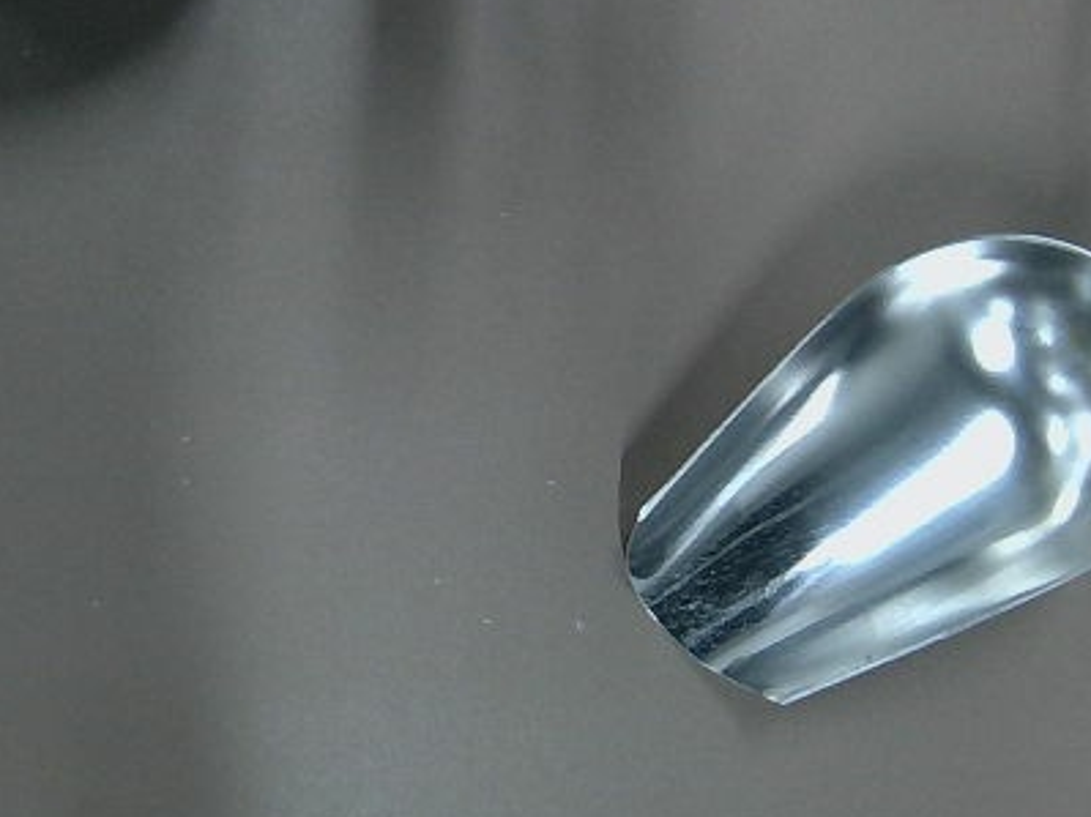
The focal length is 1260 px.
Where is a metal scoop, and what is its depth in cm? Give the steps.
Pixel: (917, 476)
Endpoints: (883, 268), (1031, 600)
Size in pixels = √((1031 - 883)² + (600 - 268)²) = 363 px
Actual size ≈ 10.1 cm
Distance = focal length × actual size / size in pixels = 1260 × 10.1 / 363 = 35.1 cm
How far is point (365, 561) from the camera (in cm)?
36.9
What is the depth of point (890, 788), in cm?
38.0
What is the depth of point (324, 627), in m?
0.37
